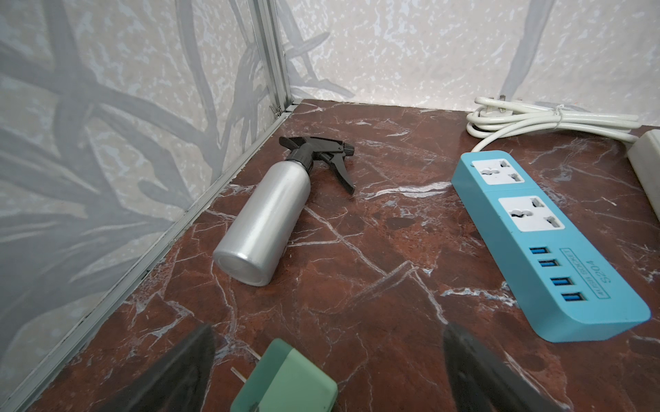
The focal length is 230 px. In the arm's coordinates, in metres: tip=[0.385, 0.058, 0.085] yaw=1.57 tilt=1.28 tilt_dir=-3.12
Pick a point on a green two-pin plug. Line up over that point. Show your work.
Green two-pin plug: pixel (287, 385)
Spot straight below the gripper: (337, 384)
Offset right in the picture ≈ -0.028 m
Offset up in the picture ≈ -0.004 m
Picture right, in the arm's axes = (cos(yaw), sin(yaw)) = (cos(1.57), sin(1.57)) = (0.001, 1.000)
Picture up, in the arm's axes = (-sin(yaw), cos(yaw)) = (-1.000, 0.001)
Move = offset right * picture right + offset up * picture up = -0.028 * (0.001, 1.000) + (-0.004) * (-1.000, 0.001) = (0.004, -0.028) m
Goal = tip + move = (0.385, 0.058) + (0.004, -0.028) = (0.389, 0.030) m
Length of the move = sqrt(0.004^2 + (-0.028)^2) = 0.028 m
Lined up before the move (within 0.02 m)? 0.028 >= 0.02, so no
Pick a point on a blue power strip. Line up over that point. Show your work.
Blue power strip: pixel (578, 302)
Spot straight below the gripper: (337, 384)
Offset right in the picture ≈ 0.149 m
Offset up in the picture ≈ 0.028 m
Picture right, in the arm's axes = (cos(yaw), sin(yaw)) = (cos(1.57), sin(1.57)) = (0.001, 1.000)
Picture up, in the arm's axes = (-sin(yaw), cos(yaw)) = (-1.000, 0.001)
Move = offset right * picture right + offset up * picture up = 0.149 * (0.001, 1.000) + 0.028 * (-1.000, 0.001) = (-0.028, 0.149) m
Goal = tip + move = (0.385, 0.058) + (-0.028, 0.149) = (0.357, 0.207) m
Length of the move = sqrt((-0.028)^2 + 0.149^2) = 0.152 m
Lined up before the move (within 0.02 m)? 0.152 >= 0.02, so no
